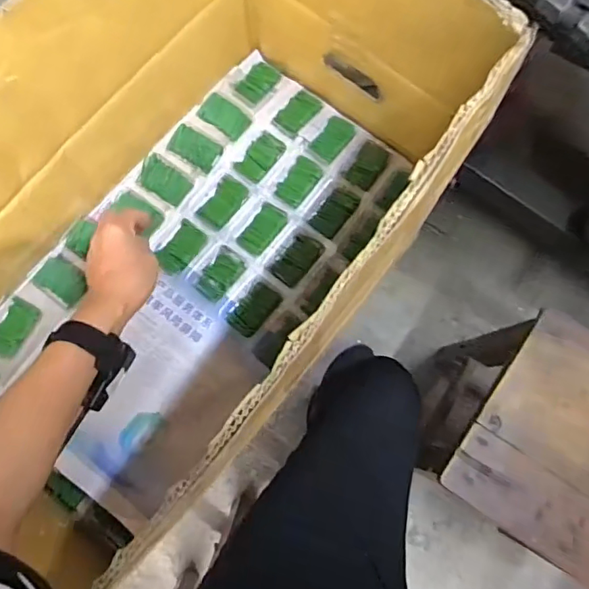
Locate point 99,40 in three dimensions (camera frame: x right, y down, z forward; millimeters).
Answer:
(-183, -237, 495)

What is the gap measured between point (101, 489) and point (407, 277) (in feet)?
2.568

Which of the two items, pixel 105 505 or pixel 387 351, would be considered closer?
pixel 105 505

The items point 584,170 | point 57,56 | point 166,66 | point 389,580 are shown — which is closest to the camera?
point 57,56

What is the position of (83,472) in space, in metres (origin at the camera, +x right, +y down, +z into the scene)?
(-0.231, 0.195, 0.569)

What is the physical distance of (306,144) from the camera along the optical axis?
686 mm

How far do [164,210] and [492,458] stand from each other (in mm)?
498

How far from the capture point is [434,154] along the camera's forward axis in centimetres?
37.3

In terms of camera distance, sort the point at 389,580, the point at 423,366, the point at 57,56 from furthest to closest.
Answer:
the point at 423,366 > the point at 389,580 > the point at 57,56

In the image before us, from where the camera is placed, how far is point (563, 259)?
1.195m

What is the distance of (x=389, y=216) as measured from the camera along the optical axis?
0.364 m

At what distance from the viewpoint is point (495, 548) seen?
1.016 meters

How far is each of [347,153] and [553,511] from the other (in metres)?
0.499

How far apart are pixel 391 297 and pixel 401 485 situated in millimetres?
602

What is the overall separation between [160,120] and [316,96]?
205mm

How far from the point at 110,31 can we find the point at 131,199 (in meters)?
0.200

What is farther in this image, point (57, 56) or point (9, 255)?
point (9, 255)

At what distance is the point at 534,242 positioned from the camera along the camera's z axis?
1.217m

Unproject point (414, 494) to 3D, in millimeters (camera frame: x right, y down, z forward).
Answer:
(245, 410, 1068)

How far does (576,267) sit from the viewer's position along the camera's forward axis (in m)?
1.183

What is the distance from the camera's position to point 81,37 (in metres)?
0.475

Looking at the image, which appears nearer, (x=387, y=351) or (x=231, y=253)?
(x=231, y=253)

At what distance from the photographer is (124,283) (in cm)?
48.5
